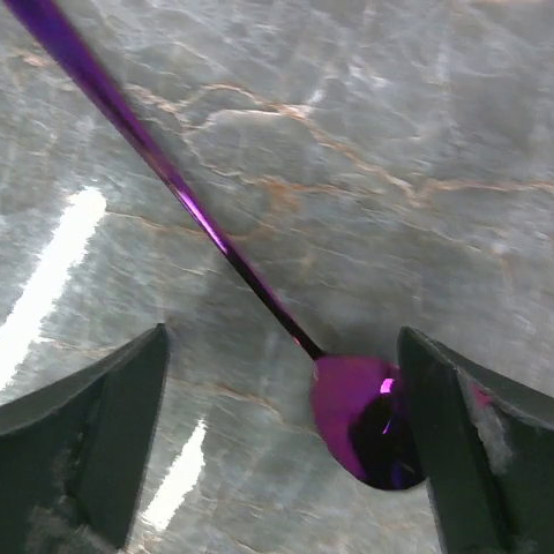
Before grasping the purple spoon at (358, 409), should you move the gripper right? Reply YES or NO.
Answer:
YES
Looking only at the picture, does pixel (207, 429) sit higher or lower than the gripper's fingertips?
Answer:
lower
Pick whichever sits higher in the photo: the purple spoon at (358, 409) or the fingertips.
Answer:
the fingertips
